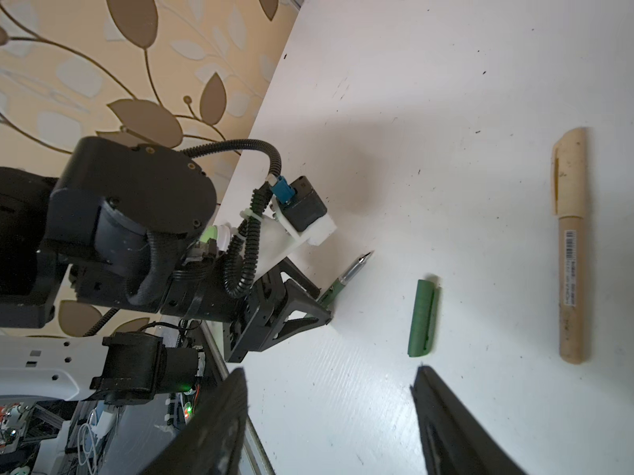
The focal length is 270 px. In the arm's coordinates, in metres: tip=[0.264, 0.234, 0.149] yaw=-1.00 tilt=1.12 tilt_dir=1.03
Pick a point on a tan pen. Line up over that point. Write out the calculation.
Tan pen: pixel (569, 151)
Going straight down, the gripper lands at: (464, 378)
Offset right in the picture ≈ 0.100 m
Offset up in the picture ≈ 0.126 m
Picture right, in the arm's axes = (cos(yaw), sin(yaw)) = (cos(-1.00), sin(-1.00)) = (0.540, -0.841)
Picture up, in the arm's axes = (-sin(yaw), cos(yaw)) = (0.841, 0.540)
Move = offset right × picture right + offset up × picture up = 0.100 × (0.540, -0.841) + 0.126 × (0.841, 0.540) = (0.160, -0.016) m
Goal = tip + move = (0.264, 0.234) + (0.160, -0.016) = (0.424, 0.218) m
Length of the move = √(0.160² + (-0.016)²) = 0.161 m
Lined up before the move (within 0.02 m)? 0.161 ≥ 0.02, so no
